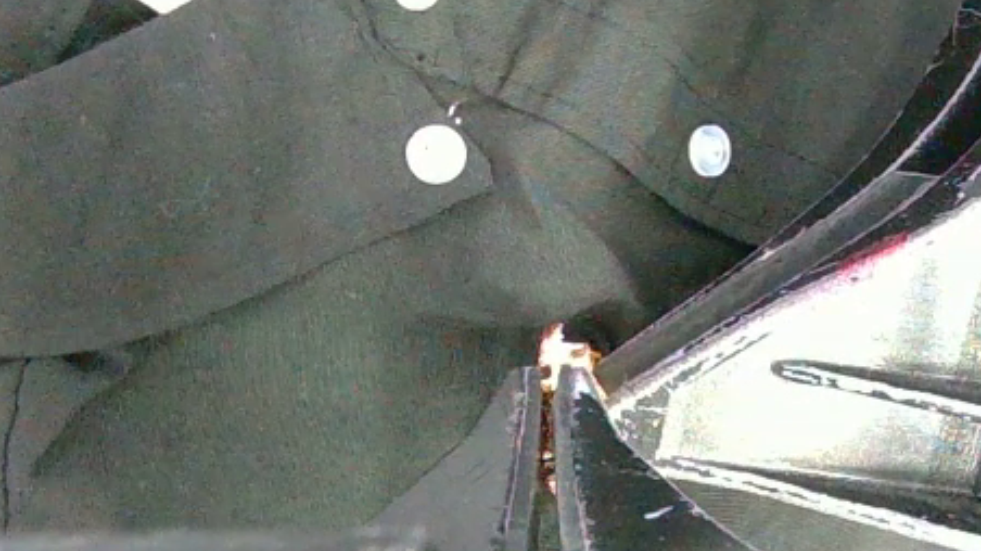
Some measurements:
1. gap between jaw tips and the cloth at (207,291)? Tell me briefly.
About 2.5 inches from the cloth at (207,291).
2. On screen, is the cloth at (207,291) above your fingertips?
Yes.
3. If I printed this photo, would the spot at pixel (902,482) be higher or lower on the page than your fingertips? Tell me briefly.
In the photo, the spot at pixel (902,482) appears lower than the fingertips.
